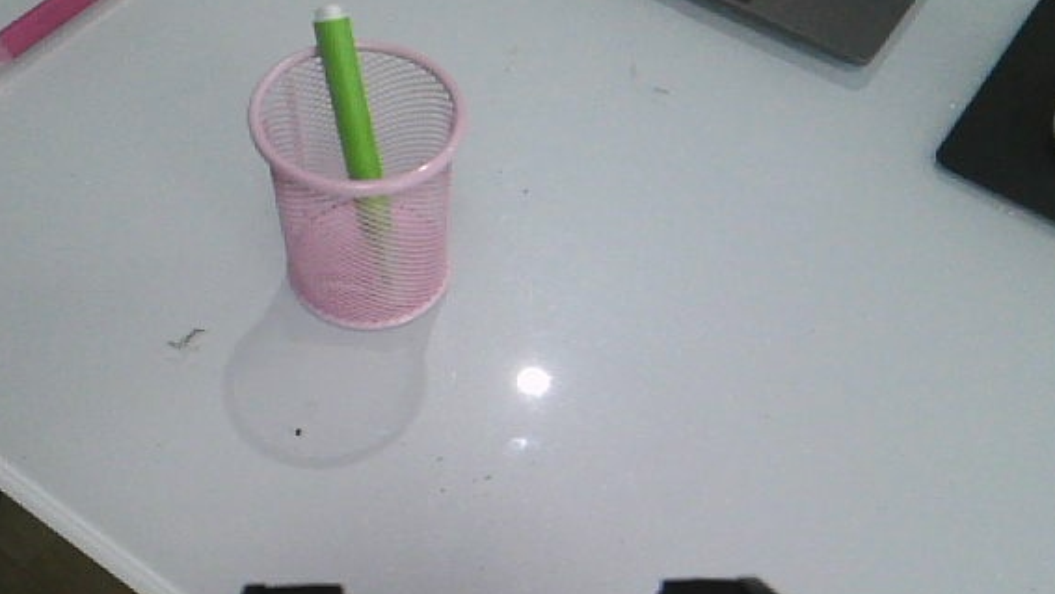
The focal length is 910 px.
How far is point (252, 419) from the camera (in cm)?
41.9
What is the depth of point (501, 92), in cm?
53.8
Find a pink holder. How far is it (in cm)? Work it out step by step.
Location: (365, 239)
Edge pixels: (276, 195), (450, 177)
Size in the image = √((450 - 276)² + (195 - 177)²) = 175 px
Actual size ≈ 7.3 cm
Distance = focal length · actual size / size in the image = 910 · 7.3 / 175 = 38.0 cm
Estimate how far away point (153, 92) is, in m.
0.522
